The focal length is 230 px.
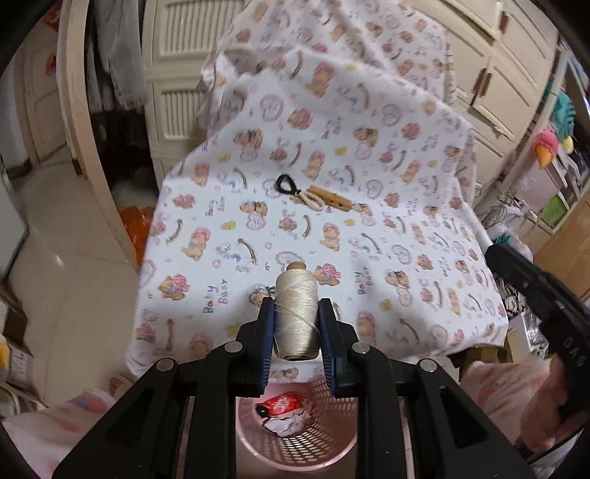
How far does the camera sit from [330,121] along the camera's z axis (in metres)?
0.270

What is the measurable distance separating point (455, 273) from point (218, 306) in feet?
1.157

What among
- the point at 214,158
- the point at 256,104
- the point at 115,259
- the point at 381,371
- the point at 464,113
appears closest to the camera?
the point at 381,371

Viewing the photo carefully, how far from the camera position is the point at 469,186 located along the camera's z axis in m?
0.345

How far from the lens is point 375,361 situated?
0.069 m

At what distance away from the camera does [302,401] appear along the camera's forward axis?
48.9cm

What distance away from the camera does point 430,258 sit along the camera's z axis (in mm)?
309

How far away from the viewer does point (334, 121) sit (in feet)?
0.888

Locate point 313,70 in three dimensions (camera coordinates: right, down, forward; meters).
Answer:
(0.024, -0.212, 0.213)

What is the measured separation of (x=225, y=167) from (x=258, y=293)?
0.611ft

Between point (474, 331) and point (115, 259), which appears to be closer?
point (474, 331)

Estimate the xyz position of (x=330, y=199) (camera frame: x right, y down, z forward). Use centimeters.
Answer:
(5.3, -6.8, 32.3)

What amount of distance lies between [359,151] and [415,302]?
0.225 meters

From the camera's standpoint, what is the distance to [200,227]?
0.852 ft

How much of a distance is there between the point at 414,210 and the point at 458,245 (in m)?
0.115

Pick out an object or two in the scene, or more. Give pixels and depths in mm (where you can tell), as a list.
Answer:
- red wrapper [284,403]: 479 mm
- bear-print cloth [406,206]: 374 mm
- pink mesh basket [331,438]

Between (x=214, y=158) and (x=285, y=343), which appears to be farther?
(x=214, y=158)

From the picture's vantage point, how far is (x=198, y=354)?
0.174m
